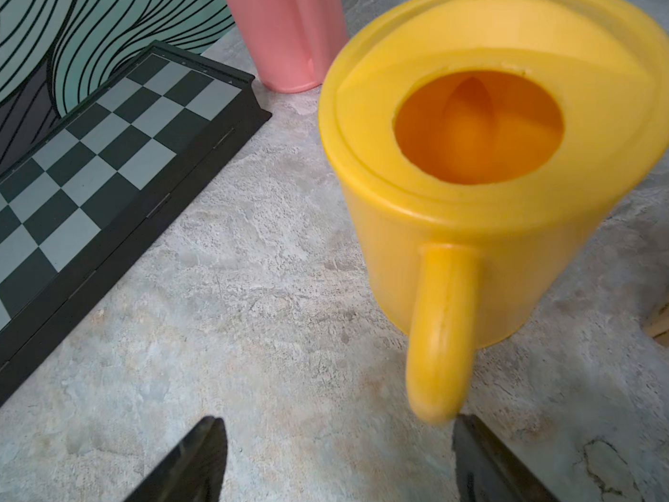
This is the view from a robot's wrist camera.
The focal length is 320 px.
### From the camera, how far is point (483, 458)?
around 7.8 centimeters

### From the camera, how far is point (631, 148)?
around 7.6 centimeters

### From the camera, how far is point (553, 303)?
around 16.5 centimeters

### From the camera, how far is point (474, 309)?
around 8.3 centimeters

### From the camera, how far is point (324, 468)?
around 15.7 centimeters

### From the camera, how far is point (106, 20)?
around 34.6 centimeters

